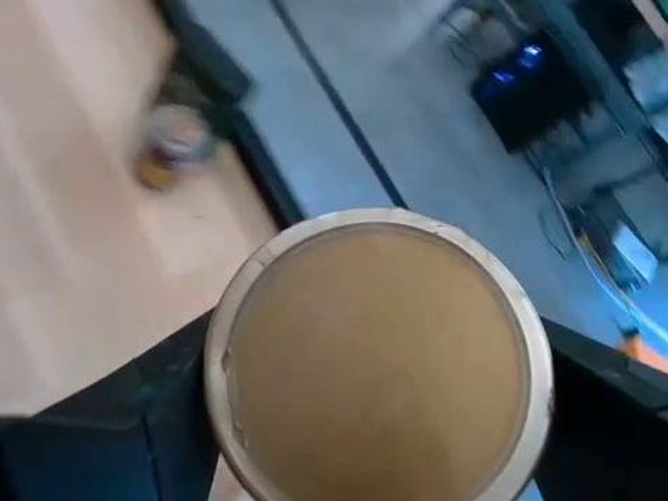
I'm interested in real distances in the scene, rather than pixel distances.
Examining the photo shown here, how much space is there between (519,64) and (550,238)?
38.17 inches

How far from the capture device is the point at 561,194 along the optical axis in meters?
2.687

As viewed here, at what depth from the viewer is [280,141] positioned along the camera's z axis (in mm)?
1641

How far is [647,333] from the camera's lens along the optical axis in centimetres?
249.8

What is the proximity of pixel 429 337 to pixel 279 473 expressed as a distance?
0.108 ft

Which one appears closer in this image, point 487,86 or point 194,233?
point 194,233

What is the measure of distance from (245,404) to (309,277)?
2.4 cm

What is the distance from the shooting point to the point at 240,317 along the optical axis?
0.259 ft

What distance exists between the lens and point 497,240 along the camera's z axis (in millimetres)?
2157

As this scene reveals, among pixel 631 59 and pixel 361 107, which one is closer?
pixel 361 107

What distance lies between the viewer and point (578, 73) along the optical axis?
2314 mm

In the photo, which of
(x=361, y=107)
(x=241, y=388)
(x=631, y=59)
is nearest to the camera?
(x=241, y=388)

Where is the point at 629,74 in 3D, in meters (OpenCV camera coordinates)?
(1.492, -0.890, 2.333)

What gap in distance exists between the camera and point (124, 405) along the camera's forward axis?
60mm

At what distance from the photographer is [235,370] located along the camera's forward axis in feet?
0.248

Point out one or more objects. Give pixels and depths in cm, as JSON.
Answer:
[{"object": "tan lid", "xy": [379, 363], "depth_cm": 7.6}]

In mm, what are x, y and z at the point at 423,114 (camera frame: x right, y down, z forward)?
(446, -679, 2278)

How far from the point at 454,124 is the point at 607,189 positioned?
1045 mm
